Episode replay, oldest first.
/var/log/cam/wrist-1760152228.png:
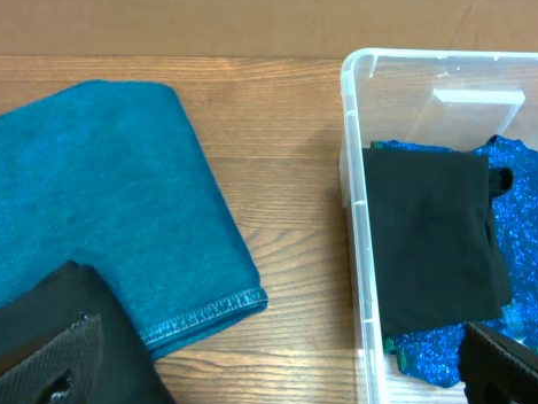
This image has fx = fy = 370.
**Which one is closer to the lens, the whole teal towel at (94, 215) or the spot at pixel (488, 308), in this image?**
the spot at pixel (488, 308)

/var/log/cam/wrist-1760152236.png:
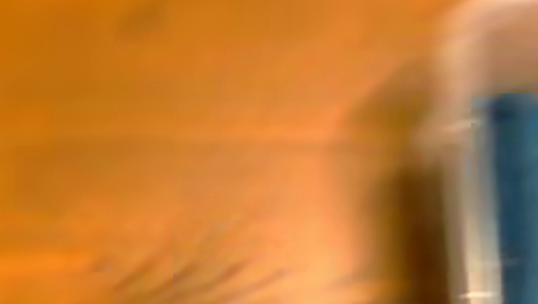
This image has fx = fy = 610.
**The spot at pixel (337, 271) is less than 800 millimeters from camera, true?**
yes

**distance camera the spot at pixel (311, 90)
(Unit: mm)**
466 millimeters

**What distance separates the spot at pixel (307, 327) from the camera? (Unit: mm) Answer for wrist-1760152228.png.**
350 millimeters

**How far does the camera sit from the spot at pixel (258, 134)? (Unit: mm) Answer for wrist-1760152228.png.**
454 millimeters

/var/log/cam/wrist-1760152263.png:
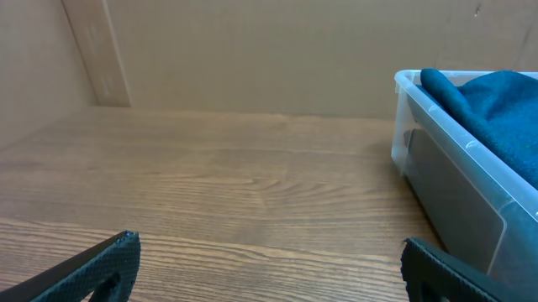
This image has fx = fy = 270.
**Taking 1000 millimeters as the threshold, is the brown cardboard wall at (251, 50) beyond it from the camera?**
no

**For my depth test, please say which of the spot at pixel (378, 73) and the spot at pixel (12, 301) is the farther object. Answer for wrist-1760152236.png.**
the spot at pixel (378, 73)

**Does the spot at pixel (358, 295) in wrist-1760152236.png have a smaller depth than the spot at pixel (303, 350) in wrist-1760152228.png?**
no

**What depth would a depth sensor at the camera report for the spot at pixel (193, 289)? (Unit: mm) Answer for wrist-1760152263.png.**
258 millimeters

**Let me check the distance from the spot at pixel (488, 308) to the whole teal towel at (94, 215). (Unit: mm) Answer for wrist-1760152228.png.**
352 millimeters

